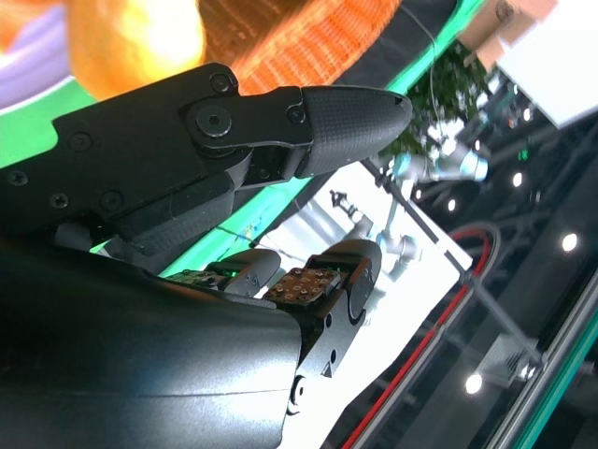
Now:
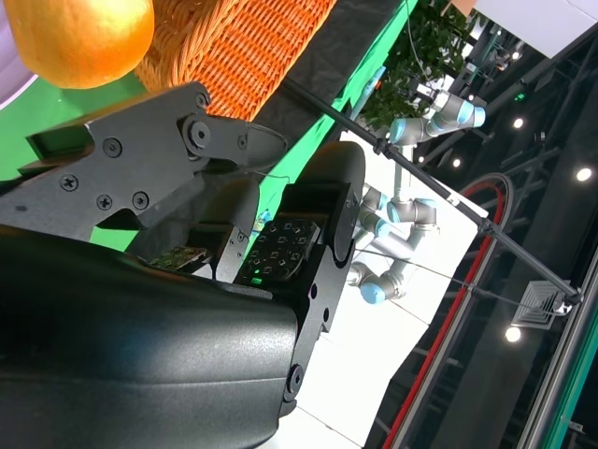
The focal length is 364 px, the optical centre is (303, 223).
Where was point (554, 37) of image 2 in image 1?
[566, 104]
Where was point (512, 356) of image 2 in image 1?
[468, 406]
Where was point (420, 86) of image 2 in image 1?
[430, 128]
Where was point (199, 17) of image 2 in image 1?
[240, 49]
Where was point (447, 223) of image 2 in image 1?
[431, 263]
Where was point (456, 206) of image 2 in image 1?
[443, 253]
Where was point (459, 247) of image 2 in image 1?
[438, 289]
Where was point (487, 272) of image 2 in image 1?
[459, 318]
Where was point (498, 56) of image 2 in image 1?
[510, 110]
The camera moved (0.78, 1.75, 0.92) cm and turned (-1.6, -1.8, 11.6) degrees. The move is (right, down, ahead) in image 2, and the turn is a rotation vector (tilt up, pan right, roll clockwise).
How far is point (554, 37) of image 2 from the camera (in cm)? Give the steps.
In image 1: (566, 104)
Lens distortion: small
Corrected for the turn = (566, 104) rotated by (1.6, 1.8, -11.6) degrees = (555, 36)
Shift in x = 555 - 554 = 1 px, too small to triangulate
Depth ≈ 232.5 cm
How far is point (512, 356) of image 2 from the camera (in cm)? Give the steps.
In image 1: (468, 406)
Lens distortion: small
Corrected for the turn = (468, 406) rotated by (1.6, 1.8, -11.6) degrees = (513, 358)
Shift in y = 358 - 356 = 2 px, too small to triangulate
Depth ≈ 303.4 cm
